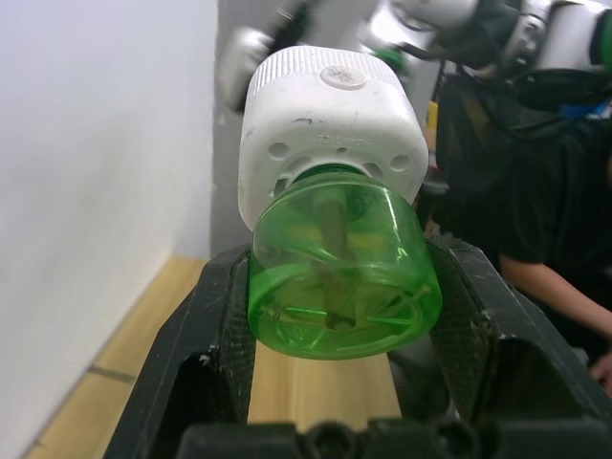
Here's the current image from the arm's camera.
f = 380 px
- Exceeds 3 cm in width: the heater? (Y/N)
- Y
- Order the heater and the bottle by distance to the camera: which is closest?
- the bottle
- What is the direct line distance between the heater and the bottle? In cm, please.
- 4.3 cm
